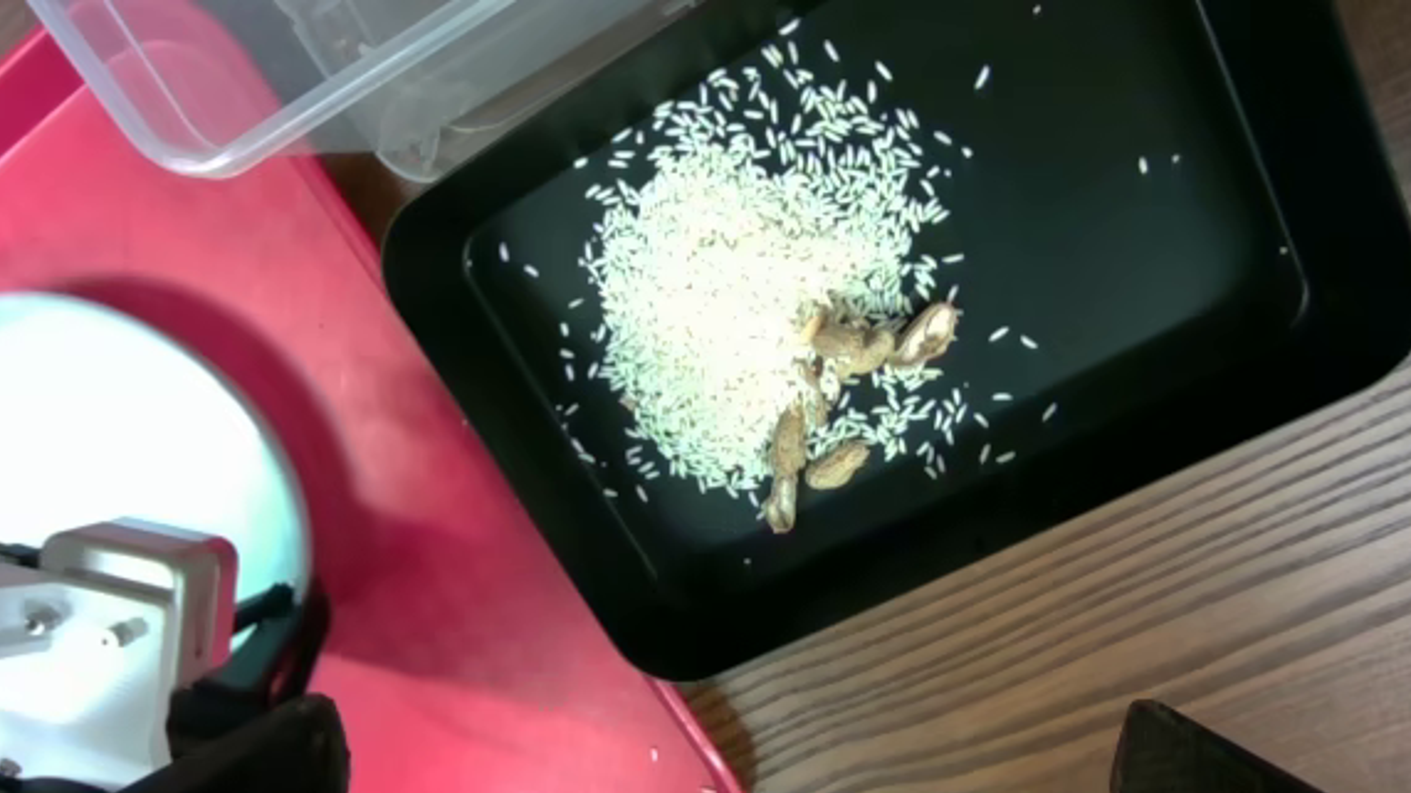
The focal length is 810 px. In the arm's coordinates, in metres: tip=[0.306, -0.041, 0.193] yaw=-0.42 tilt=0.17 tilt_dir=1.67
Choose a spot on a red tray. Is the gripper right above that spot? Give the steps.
Red tray: pixel (542, 779)
Where the gripper would land: (780, 389)
Offset right in the picture ≈ -0.102 m
Offset up in the picture ≈ -0.183 m
Picture right, in the arm's axes = (cos(yaw), sin(yaw)) = (cos(-0.42), sin(-0.42)) = (0.913, -0.408)
Picture up, in the arm's axes = (-sin(yaw), cos(yaw)) = (0.408, 0.913)
Move = offset right × picture right + offset up × picture up = -0.102 × (0.913, -0.408) + (-0.183) × (0.408, 0.913) = (-0.168, -0.125) m
Goal = tip + move = (0.306, -0.041) + (-0.168, -0.125) = (0.138, -0.166) m
Distance to move = √((-0.168)² + (-0.125)²) = 0.209 m
Lined up (within 0.02 m)? 0.209 ≥ 0.02, so no
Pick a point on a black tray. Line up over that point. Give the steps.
Black tray: pixel (1212, 282)
Where the gripper would land: (780, 389)
Offset right in the picture ≈ 0.141 m
Offset up in the picture ≈ 0.040 m
Picture right, in the arm's axes = (cos(yaw), sin(yaw)) = (cos(-0.42), sin(-0.42)) = (0.913, -0.408)
Picture up, in the arm's axes = (-sin(yaw), cos(yaw)) = (0.408, 0.913)
Move = offset right × picture right + offset up × picture up = 0.141 × (0.913, -0.408) + 0.040 × (0.408, 0.913) = (0.145, -0.021) m
Goal = tip + move = (0.306, -0.041) + (0.145, -0.021) = (0.451, -0.062) m
Distance to move = √(0.145² + (-0.021)²) = 0.147 m
Lined up before moving (within 0.02 m)? 0.147 ≥ 0.02, so no
